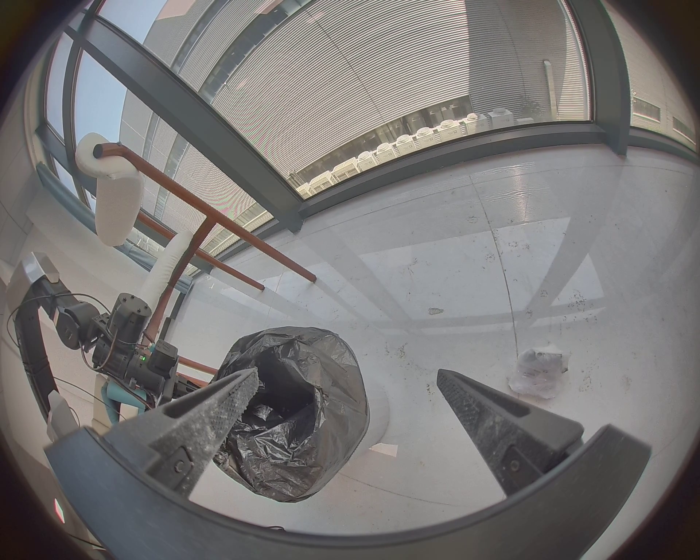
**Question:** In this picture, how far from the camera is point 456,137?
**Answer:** 535 millimeters

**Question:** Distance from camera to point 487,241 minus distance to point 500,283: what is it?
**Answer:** 56 millimeters

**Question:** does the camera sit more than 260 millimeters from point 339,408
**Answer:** no

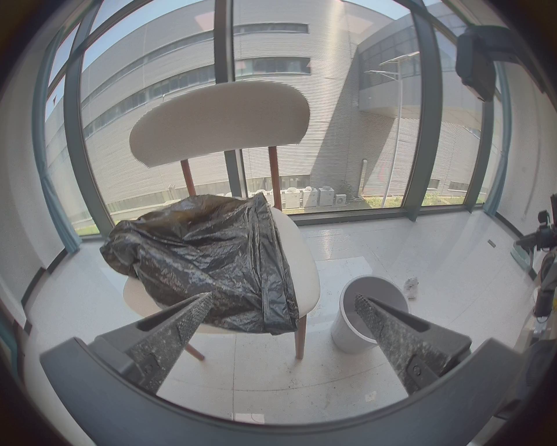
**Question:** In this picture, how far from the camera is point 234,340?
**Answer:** 487 millimeters

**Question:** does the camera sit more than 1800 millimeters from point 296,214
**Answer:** no

